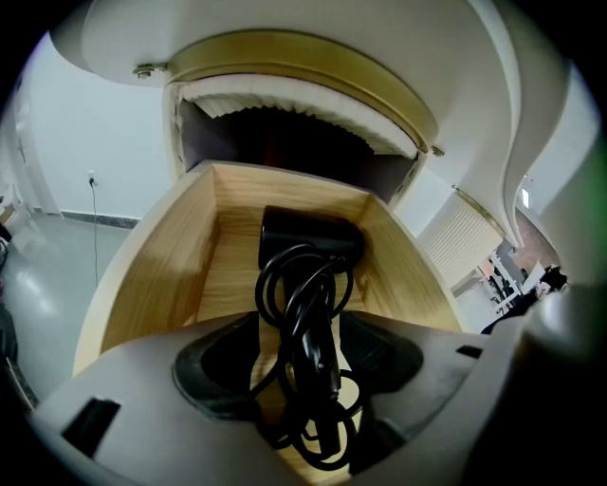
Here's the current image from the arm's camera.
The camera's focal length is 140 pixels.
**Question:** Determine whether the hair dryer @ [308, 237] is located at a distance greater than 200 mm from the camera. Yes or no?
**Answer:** No

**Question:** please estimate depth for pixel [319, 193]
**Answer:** The camera is 16.0 cm from pixel [319, 193].

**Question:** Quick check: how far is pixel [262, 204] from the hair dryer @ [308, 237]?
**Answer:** approx 7.0 cm

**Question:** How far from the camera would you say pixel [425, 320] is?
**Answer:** The depth is 9.1 cm.

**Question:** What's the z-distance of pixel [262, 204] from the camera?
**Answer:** I'd estimate 15.9 cm.

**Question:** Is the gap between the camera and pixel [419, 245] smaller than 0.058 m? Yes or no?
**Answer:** No

